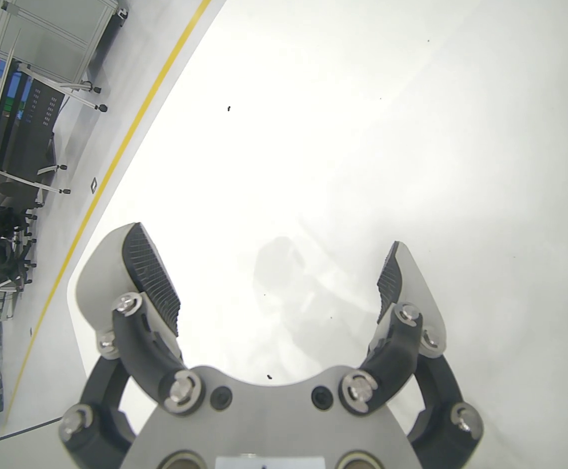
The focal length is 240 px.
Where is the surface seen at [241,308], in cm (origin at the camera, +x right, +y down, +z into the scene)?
(-3.4, 5.9, 19.1)

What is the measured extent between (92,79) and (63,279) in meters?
2.11

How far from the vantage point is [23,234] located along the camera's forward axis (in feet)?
10.65

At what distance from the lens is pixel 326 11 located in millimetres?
163

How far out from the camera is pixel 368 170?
0.476 ft

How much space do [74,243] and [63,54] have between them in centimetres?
177.2

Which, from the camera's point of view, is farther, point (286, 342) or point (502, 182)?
point (286, 342)

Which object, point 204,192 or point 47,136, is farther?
point 47,136

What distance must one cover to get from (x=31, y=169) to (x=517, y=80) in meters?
3.41

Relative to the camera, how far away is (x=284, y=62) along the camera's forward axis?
0.589 ft

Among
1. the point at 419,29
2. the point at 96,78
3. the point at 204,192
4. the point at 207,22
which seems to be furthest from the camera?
the point at 96,78

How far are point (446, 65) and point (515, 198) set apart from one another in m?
0.08

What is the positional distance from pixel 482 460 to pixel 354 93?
0.22 meters

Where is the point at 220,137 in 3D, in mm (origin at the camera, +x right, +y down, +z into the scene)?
(-57, -87, 211)

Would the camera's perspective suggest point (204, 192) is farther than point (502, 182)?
Yes

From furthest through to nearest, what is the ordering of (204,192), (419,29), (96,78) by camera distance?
(96,78), (204,192), (419,29)

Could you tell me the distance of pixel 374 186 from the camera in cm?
14.3

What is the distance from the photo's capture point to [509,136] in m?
0.11

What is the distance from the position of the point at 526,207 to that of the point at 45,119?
3078mm

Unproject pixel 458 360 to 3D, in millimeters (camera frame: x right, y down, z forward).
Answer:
(89, 64, 119)

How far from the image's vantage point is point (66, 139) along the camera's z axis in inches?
101.25

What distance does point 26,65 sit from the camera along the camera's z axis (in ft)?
5.38

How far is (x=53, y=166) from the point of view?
240.9 centimetres
